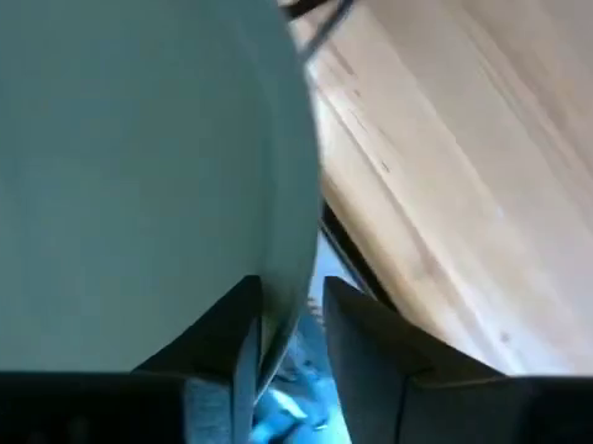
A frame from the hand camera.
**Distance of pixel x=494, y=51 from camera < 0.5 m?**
yes

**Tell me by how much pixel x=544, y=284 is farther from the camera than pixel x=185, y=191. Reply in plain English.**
With pixel x=185, y=191 set to zero depth, pixel x=544, y=284 sits at 0.210 m.

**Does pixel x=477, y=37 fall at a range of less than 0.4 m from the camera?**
yes

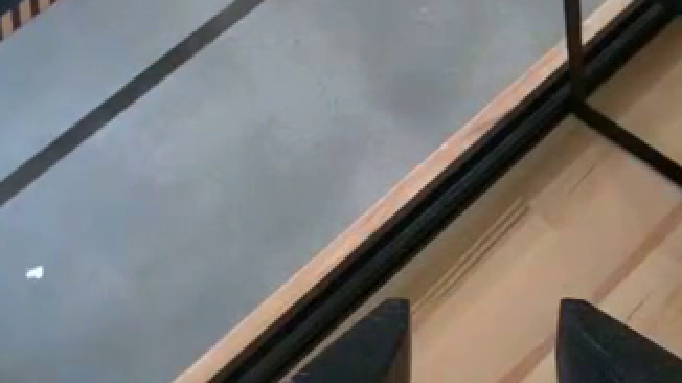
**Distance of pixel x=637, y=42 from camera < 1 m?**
yes

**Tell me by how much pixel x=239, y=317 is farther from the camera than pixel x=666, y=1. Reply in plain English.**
With pixel x=666, y=1 set to zero depth, pixel x=239, y=317 sits at 1.167 m.

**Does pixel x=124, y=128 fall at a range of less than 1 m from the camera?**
no

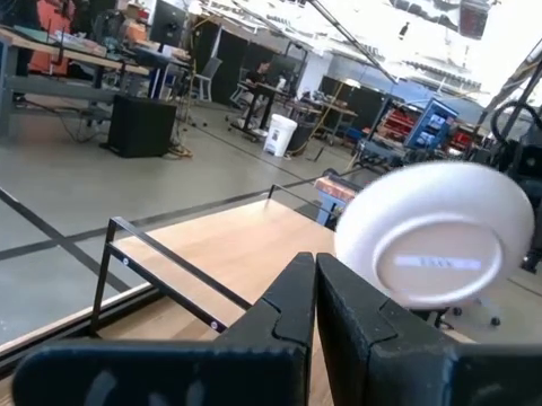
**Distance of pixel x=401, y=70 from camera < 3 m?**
no

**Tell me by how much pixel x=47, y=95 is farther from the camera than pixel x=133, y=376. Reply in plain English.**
With pixel x=133, y=376 set to zero depth, pixel x=47, y=95 sits at 3.194 m.

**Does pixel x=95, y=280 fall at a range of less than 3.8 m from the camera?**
yes

